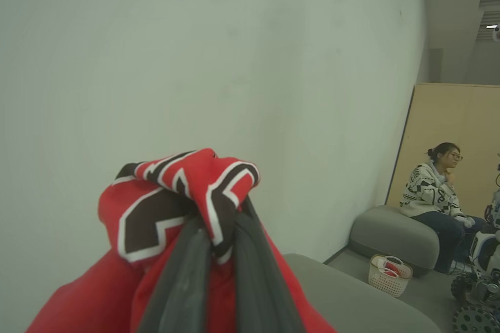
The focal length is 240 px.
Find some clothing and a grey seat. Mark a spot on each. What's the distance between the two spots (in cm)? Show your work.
Clothing: pixel (429, 196), depth ≈ 180.8 cm
Grey seat: pixel (387, 234), depth ≈ 160.1 cm
Difference in the image plane ≈ 52.0 cm
Depth difference = 180.8 - 160.1 = 20.7 cm
Distance = √(difference in the image plane² + depth difference²) = √(52.0² + 20.7²) = 56.0 cm
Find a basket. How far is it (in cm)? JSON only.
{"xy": [392, 284], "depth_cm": 125.1}
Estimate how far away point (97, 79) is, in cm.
36.7
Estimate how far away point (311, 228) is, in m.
1.146
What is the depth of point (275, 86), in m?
0.698
